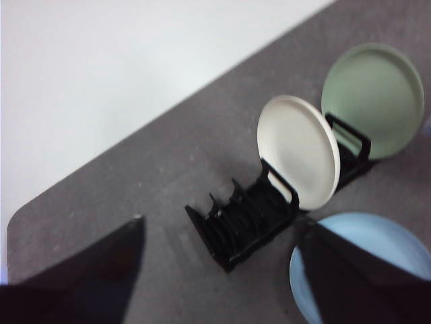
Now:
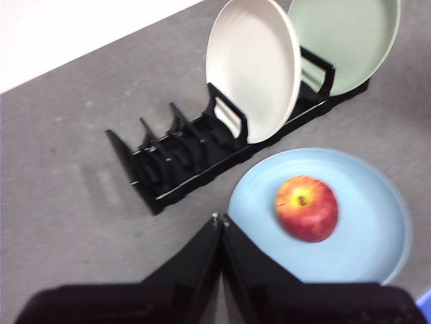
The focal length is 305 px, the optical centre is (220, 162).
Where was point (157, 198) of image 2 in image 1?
[229, 260]
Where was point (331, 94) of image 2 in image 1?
[370, 158]
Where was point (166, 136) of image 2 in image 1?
[230, 202]
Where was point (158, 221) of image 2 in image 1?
[231, 279]
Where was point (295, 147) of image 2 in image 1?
[342, 209]
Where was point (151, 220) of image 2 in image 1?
[226, 277]
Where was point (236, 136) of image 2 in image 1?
[288, 201]
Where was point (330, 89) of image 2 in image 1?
[368, 154]
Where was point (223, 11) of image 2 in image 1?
[269, 103]
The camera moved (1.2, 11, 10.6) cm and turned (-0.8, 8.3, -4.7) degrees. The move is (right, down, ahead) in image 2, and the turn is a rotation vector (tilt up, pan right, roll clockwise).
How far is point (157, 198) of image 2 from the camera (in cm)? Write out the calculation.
In image 1: (229, 260)
Lens distortion: small
Corrected for the turn = (229, 260) rotated by (0.8, -8.3, 4.7) degrees = (177, 255)
Disparity in y = 255 - 198 = 57 px
Pixels from centre = 255 - 162 = 93 px
Depth = (focal length × move down - pixels from centre × move ahead) / disparity = (305 × 11 - 93 × 10.6) / 57 = (3355 - 985.8) / 57 = 2369.2 / 57 = 41.6 cm
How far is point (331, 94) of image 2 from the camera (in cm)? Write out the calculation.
In image 1: (370, 158)
Lens distortion: small
Corrected for the turn = (370, 158) rotated by (0.8, -8.3, 4.7) degrees = (318, 164)
Disparity in y = 164 - 94 = 70 px
Pixels from centre = 164 - 162 = 2 px
Depth = (focal length × move down - pixels from centre × move ahead) / disparity = (305 × 11 - 2 × 10.6) / 70 = (3355 - 21.2) / 70 = 3333.8 / 70 = 47.6 cm
